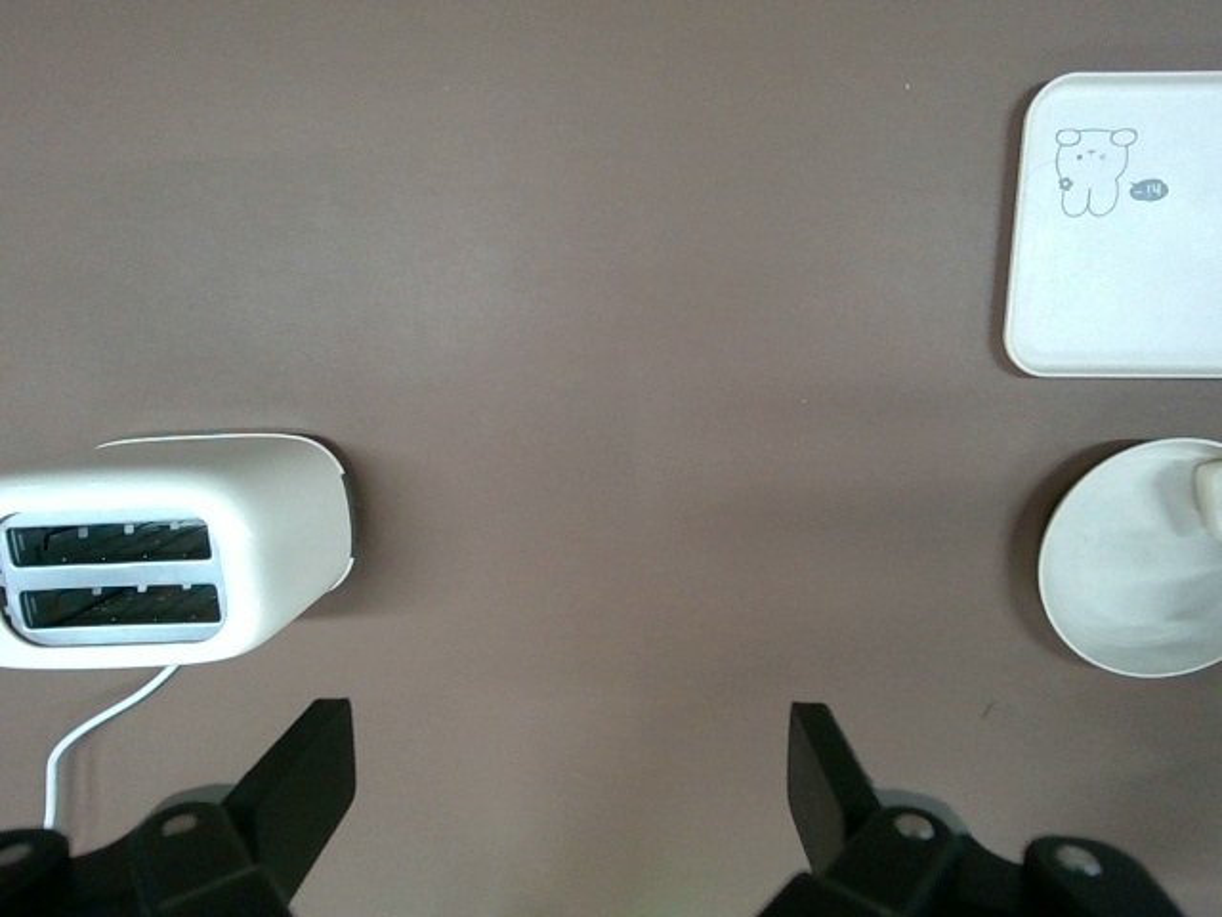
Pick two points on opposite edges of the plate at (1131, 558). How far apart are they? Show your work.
Physical span ~ 19.1 cm
Opposite edges: (1130, 447), (1130, 675)
Span in the image = 675 - 447 = 228 px
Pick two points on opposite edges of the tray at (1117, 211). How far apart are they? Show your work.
Physical span ~ 22.3 cm
Opposite edges: (1113, 73), (1113, 375)
Span in the image = 375 - 73 = 302 px
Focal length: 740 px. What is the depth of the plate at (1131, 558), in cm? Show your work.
Distance = focal length * physical span / span in the image = 740 * 19.1 / 228 = 62.0 cm
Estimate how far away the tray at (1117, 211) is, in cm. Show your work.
Distance = focal length * physical span / span in the image = 740 * 22.3 / 302 = 54.6 cm
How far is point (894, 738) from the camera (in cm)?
64.3
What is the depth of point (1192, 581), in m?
0.612
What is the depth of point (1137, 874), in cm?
9.5
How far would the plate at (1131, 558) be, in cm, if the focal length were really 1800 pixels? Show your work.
Distance = focal length * physical span / span in the image = 1800 * 19.1 / 228 = 150.8 cm
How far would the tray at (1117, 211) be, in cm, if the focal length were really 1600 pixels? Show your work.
Distance = focal length * physical span / span in the image = 1600 * 22.3 / 302 = 118.1 cm
